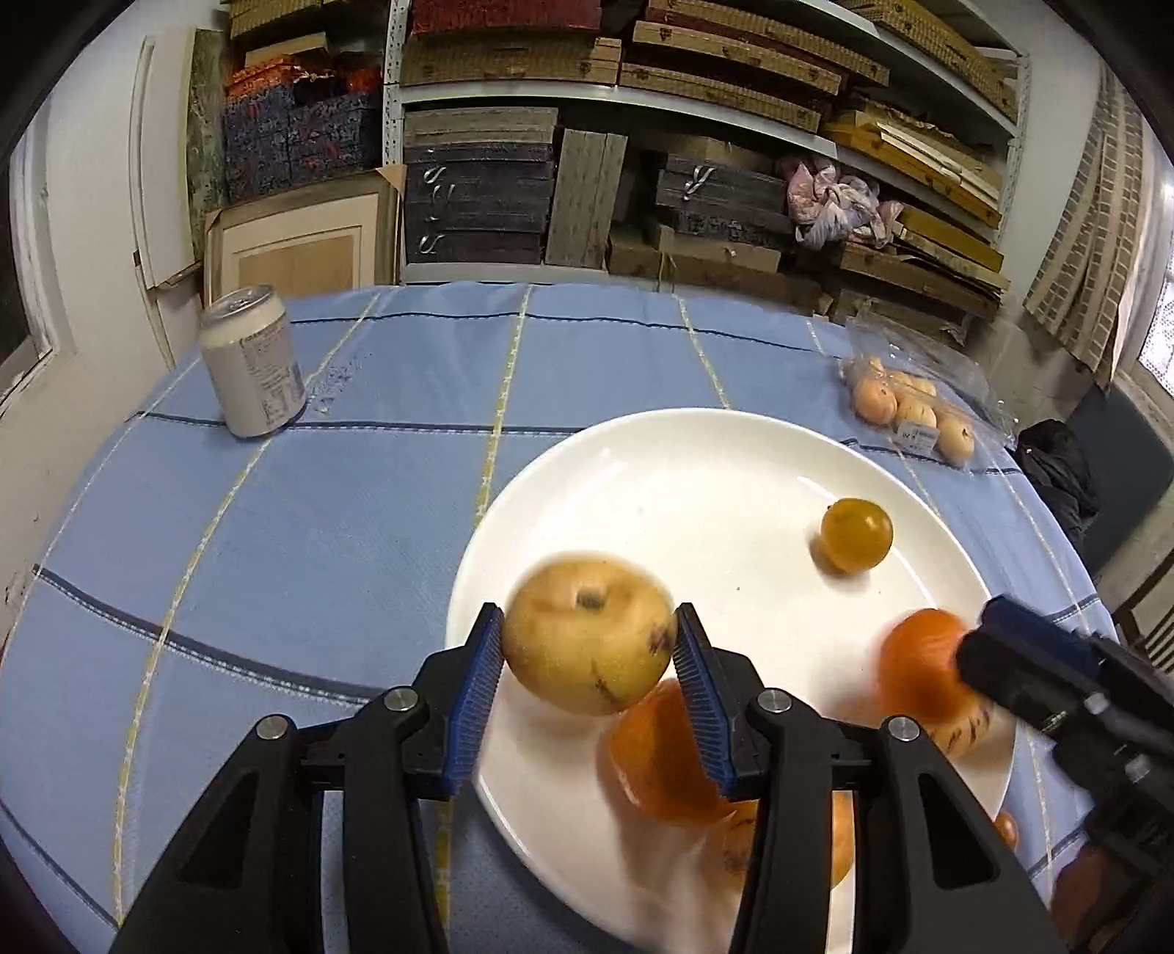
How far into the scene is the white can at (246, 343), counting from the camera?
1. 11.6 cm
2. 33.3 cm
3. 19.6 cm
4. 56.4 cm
3
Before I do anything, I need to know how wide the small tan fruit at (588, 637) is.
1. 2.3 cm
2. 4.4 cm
2
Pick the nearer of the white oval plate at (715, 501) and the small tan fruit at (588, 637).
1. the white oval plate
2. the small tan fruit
2
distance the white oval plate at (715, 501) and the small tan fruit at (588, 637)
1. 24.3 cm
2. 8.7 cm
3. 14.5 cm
3
